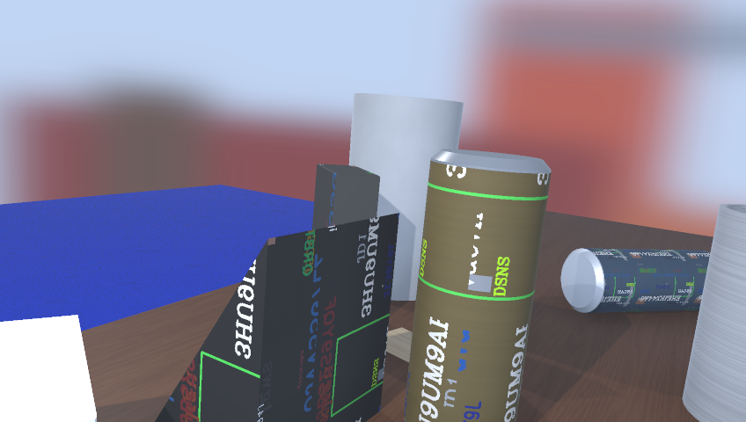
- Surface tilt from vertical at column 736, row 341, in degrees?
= 0
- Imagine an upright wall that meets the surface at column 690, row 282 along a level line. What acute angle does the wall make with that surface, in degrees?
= 13
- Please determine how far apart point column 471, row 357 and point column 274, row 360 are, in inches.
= 3.4
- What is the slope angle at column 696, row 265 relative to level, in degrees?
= 44
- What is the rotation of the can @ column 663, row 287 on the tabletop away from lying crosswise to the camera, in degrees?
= 17
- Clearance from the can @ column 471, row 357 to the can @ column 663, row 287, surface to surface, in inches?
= 7.7
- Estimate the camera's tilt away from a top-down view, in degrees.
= 80
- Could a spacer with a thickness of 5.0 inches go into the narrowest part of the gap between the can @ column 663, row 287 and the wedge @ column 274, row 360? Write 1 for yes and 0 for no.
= 1
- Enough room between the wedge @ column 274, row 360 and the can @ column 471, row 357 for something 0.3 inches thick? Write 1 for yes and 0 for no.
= 1
